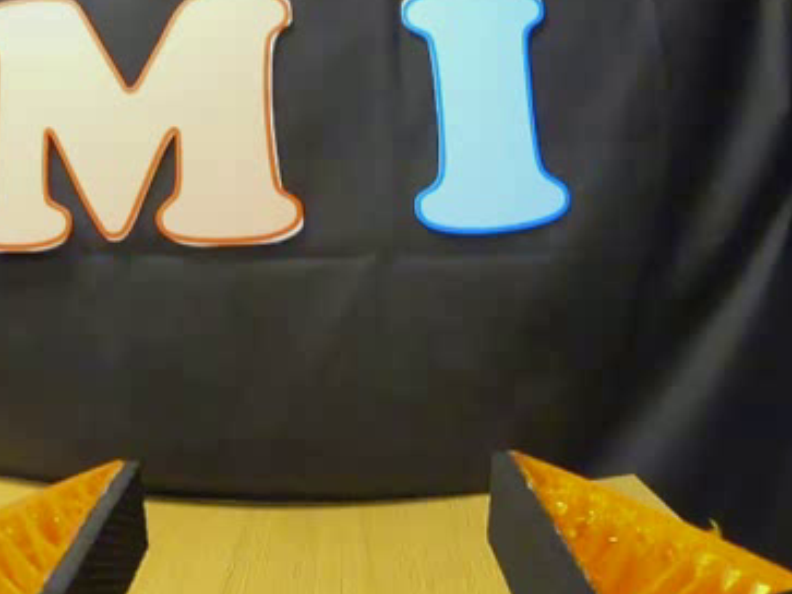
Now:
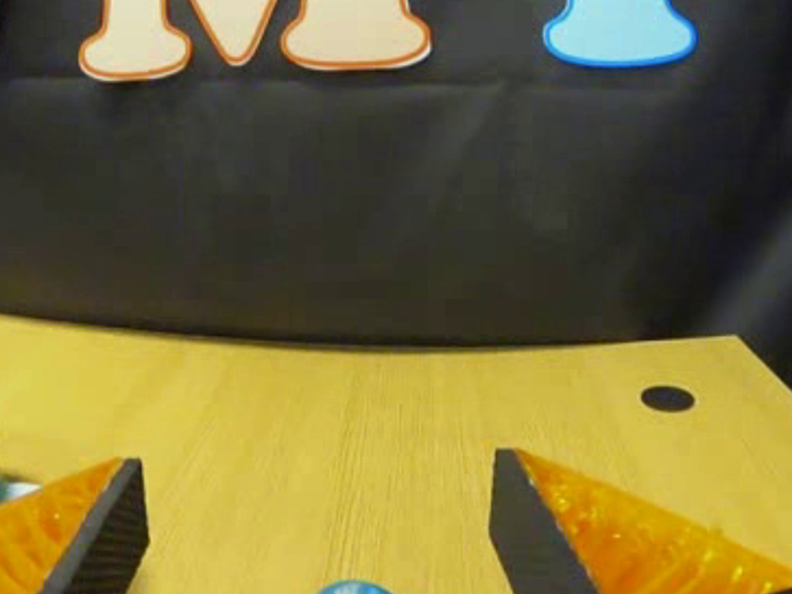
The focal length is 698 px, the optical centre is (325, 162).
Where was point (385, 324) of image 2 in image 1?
[269, 485]
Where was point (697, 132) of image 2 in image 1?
[575, 289]
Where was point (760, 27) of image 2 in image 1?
[640, 176]
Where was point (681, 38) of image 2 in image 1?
[555, 199]
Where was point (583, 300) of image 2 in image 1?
[468, 456]
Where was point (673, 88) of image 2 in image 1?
[548, 250]
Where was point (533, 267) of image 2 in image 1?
[414, 428]
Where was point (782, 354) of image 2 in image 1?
[681, 493]
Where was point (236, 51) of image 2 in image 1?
[114, 227]
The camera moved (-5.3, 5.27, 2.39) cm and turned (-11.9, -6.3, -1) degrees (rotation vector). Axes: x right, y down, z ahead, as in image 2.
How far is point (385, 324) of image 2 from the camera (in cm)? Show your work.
In image 1: (269, 485)
Lens distortion: too large to triangulate
Depth ≈ 77.0 cm
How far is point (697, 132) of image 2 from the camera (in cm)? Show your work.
In image 1: (575, 289)
Lens distortion: too large to triangulate
Depth ≈ 72.2 cm
